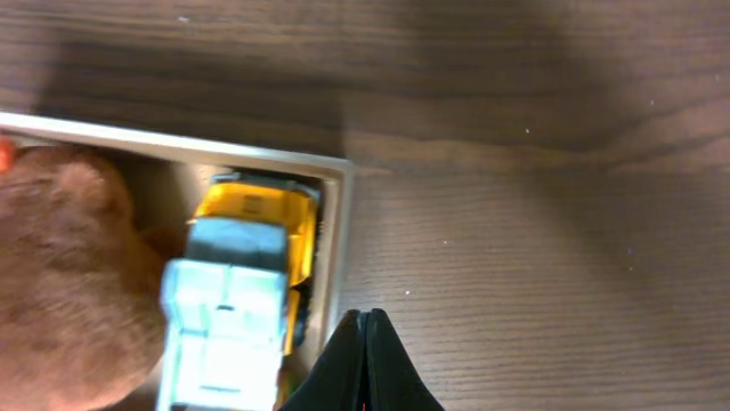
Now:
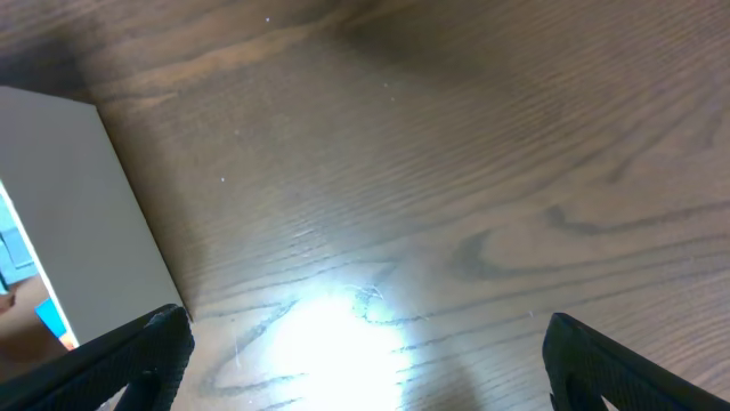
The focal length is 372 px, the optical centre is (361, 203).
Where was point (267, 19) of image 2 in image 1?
[527, 131]
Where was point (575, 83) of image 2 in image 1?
out of view
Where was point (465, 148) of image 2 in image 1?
[688, 350]
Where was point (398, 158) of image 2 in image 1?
[613, 335]
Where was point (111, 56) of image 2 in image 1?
[330, 100]
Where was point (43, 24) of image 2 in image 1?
[266, 35]
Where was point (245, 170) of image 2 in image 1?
[437, 291]
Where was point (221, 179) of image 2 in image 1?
[405, 292]
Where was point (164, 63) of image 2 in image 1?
[391, 132]
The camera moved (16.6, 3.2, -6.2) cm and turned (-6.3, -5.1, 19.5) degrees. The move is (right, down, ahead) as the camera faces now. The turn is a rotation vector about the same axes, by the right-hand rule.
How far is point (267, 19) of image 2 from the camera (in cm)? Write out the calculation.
Same point in image 1: (527, 131)
Lens distortion: small
Without the rotation = (527, 131) rotated by (6.3, 5.1, -19.5) degrees = (531, 22)
Disparity in x = 531 - 267 = 264 px
Pixels from centre = 531 - 361 = 170 px
Depth = (focal length * move right - pixels from centre * move ahead) / disparity = (372 * 16.6 - 170 * (-6.2)) / 264 = (6175.2 - (-1054)) / 264 = 7229.2 / 264 = 27.4 cm
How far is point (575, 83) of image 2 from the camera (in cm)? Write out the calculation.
Same point in image 1: out of view, so can't triangulate
Estimated depth ≈ 27.6 cm
